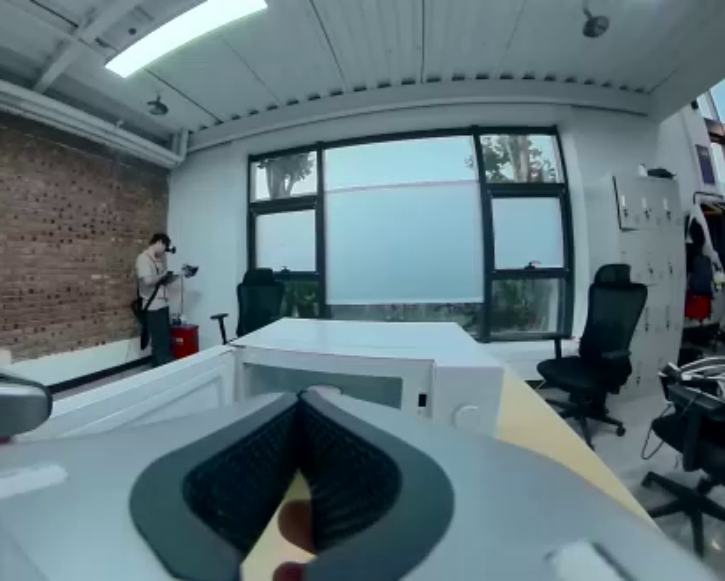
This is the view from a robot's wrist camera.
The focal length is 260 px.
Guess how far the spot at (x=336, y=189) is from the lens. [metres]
2.70
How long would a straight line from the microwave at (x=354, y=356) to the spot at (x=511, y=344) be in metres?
2.59
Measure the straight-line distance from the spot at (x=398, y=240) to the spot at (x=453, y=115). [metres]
1.35
